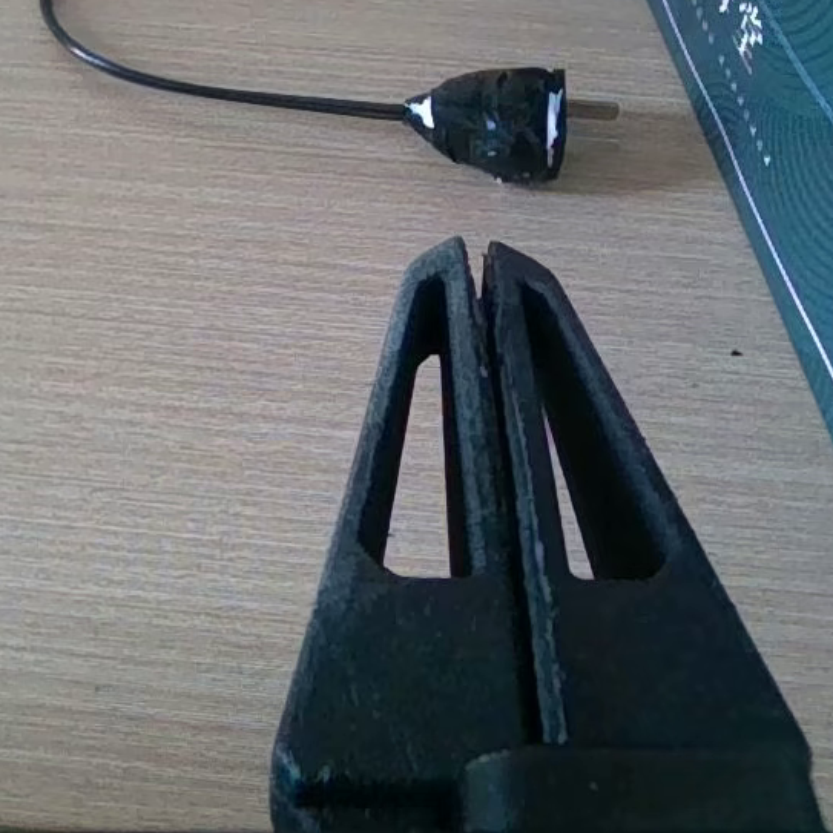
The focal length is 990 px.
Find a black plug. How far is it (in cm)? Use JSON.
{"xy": [488, 115], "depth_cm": 25.8}
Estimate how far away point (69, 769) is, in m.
0.194
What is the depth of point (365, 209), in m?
0.267
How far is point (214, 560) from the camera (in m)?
0.216
